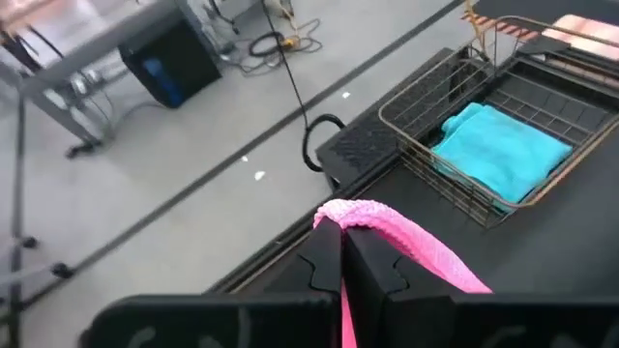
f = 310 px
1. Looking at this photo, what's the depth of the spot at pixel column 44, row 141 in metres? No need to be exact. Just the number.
2.5
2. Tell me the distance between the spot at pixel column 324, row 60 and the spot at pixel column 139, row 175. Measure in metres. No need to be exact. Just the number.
1.4
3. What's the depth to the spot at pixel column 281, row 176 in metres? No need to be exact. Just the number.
1.6
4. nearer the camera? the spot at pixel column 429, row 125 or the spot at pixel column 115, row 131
spot at pixel column 429, row 125
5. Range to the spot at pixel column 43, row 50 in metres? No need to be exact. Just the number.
2.2
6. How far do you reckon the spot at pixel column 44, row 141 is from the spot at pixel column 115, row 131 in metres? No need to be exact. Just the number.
0.7
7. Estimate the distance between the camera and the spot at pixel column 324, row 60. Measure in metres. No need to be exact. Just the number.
2.1
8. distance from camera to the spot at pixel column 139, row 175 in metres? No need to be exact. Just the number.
2.0
